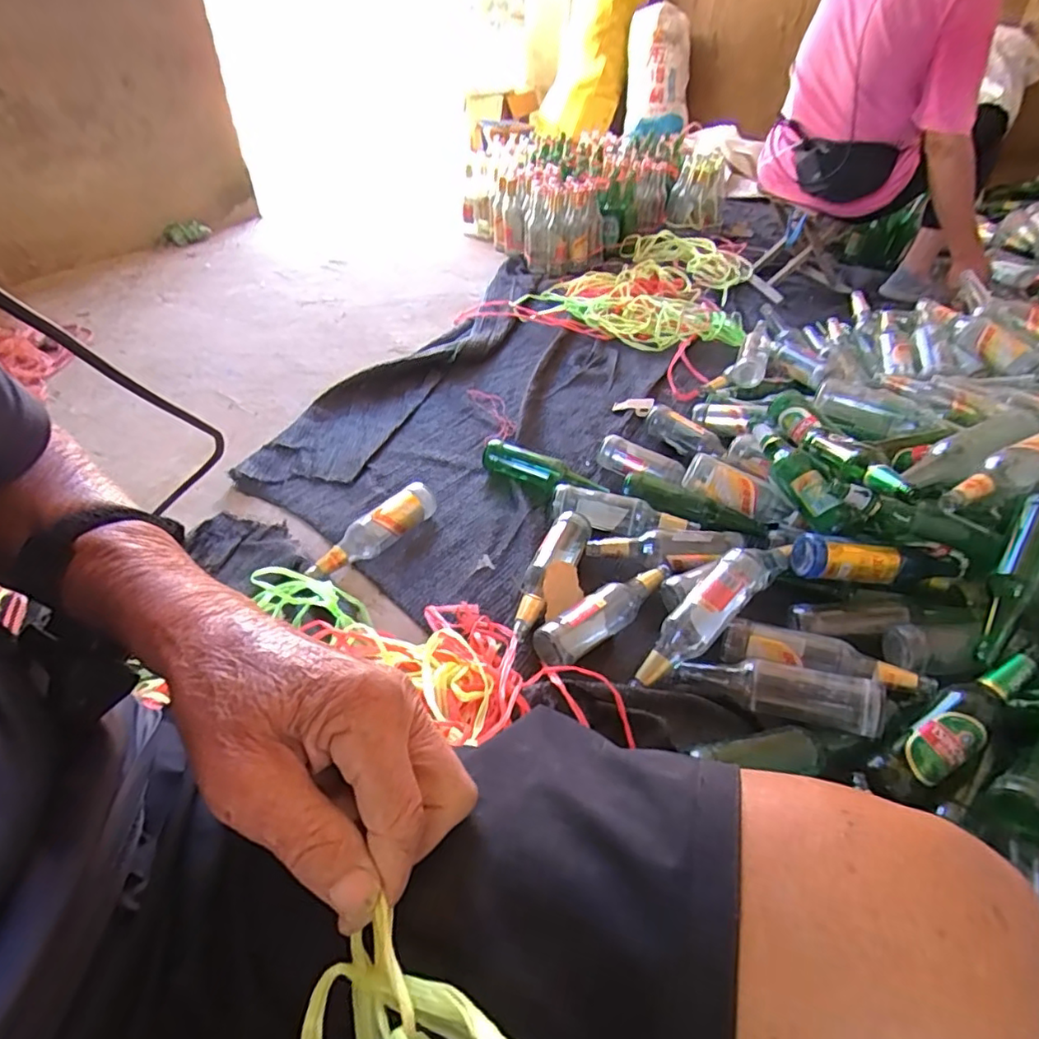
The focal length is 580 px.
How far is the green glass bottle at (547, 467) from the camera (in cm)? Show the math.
Endpoints: (485, 445), (601, 489)
Actual size ≈ 25.0 cm
Size in pixels = √((601 - 485)² + (489 - 445)²) = 124 px
Depth = focal length × actual size / size in pixels = 580 × 25.0 / 124 = 116.9 cm
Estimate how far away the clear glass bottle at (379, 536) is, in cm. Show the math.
Endpoints: (310, 576), (430, 491)
Actual size ≈ 26.3 cm
Size in pixels = √((430 - 310)² + (576 - 491)²) = 147 px
Depth = focal length × actual size / size in pixels = 580 × 26.3 / 147 = 103.8 cm
